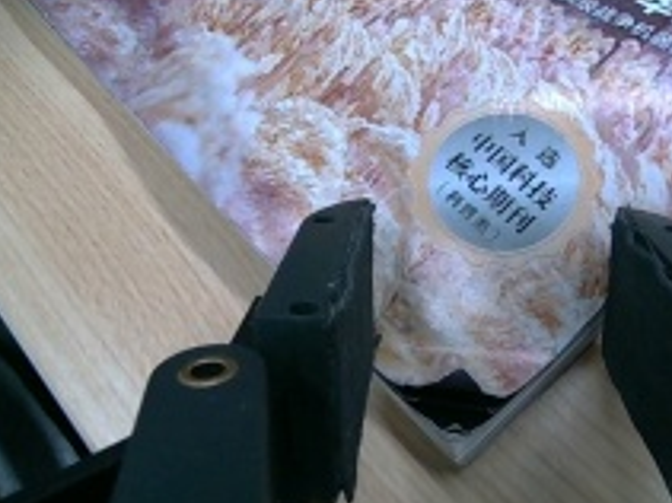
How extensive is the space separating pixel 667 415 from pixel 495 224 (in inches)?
1.47

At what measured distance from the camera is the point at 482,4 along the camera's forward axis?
0.413 feet

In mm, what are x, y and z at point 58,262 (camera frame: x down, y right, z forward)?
(2, -52, 140)

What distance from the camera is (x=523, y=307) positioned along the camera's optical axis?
9.3cm

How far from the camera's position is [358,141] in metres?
0.116

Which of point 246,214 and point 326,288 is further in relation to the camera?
point 246,214

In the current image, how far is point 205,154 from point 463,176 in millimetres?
51

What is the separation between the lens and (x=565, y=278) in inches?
3.68

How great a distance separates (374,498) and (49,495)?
0.051 m

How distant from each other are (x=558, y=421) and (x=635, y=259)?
31 millimetres

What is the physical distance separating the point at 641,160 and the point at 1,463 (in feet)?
0.627

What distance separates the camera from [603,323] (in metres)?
0.091

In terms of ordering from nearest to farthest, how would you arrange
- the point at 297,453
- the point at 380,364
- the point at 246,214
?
the point at 297,453 → the point at 380,364 → the point at 246,214

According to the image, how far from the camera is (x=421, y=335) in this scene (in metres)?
0.096

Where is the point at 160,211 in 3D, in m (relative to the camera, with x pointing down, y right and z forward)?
(-0.008, -0.033, 0.141)

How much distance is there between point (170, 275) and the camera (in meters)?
0.133

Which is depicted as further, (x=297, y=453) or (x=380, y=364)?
(x=380, y=364)

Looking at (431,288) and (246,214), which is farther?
(246,214)

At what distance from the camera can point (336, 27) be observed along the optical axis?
0.137 meters

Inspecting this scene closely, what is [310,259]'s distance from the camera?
8.2 cm

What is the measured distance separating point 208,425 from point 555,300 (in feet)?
0.171

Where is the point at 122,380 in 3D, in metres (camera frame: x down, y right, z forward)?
(0.022, -0.036, 0.124)

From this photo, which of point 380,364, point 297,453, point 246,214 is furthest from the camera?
point 246,214
